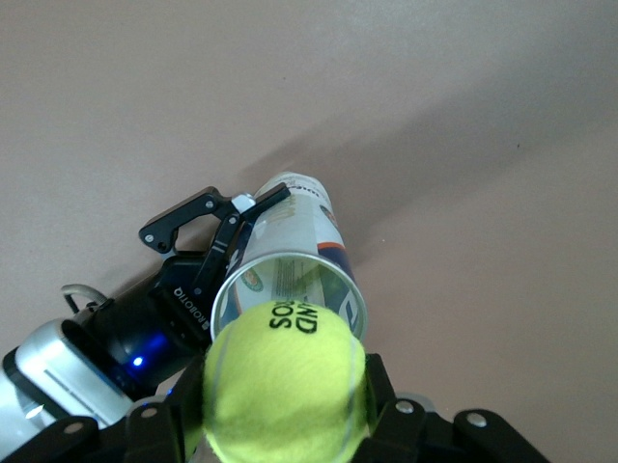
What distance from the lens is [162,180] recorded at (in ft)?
1.186

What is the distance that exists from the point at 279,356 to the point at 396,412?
1.57 inches

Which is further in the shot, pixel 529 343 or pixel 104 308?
pixel 529 343

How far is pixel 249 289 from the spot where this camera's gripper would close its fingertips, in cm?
4.7

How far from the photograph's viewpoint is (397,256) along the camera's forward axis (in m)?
0.394

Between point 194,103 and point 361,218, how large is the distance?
19.3cm

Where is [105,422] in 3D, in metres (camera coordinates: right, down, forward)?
(-0.119, 0.109, 0.213)

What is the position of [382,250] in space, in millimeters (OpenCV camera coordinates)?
(75, 18, 391)

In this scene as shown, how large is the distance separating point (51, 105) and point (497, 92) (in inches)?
16.11

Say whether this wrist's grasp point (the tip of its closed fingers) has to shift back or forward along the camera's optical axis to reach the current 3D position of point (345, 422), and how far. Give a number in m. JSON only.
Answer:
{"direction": "back", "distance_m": 0.044}

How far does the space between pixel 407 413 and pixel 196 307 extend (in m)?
0.173

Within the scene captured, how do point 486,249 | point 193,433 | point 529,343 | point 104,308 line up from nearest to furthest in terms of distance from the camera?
point 193,433
point 104,308
point 486,249
point 529,343

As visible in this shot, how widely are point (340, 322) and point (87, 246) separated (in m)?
0.338

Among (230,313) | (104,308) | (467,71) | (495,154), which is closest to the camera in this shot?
(230,313)

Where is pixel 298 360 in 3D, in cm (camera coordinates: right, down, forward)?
(-0.4, 4.2, 12.3)

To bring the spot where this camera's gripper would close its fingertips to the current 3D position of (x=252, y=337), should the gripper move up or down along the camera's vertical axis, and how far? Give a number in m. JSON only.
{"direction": "up", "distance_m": 0.024}

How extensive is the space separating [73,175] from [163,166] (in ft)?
0.286

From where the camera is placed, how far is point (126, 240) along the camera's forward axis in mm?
379

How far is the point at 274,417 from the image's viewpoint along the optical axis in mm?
114

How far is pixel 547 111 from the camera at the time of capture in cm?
34.9

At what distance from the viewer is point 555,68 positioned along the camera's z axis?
13.27 inches

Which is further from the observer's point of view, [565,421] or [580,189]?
[565,421]

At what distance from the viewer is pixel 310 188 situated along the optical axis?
29.0 centimetres

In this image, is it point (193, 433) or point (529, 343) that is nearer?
point (193, 433)

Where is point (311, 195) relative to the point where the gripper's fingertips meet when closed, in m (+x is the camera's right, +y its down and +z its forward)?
(0.011, -0.087, 0.107)

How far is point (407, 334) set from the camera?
424 millimetres

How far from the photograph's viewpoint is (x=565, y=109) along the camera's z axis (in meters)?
0.349
